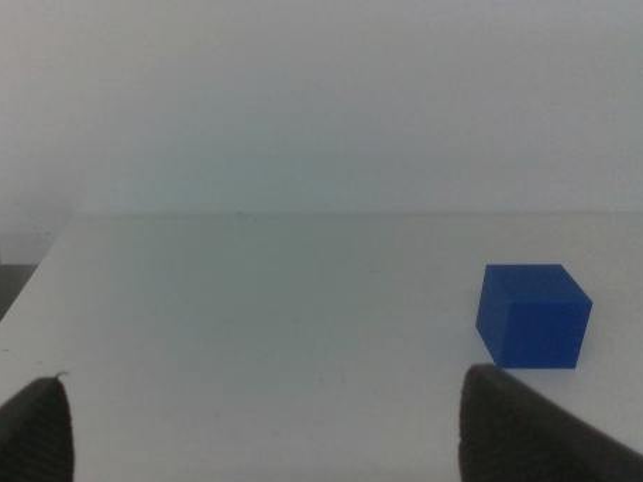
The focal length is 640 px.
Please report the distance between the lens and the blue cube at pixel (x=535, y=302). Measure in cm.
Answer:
about 39.0 cm
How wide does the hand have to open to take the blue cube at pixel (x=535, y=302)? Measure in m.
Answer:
about 0.070 m
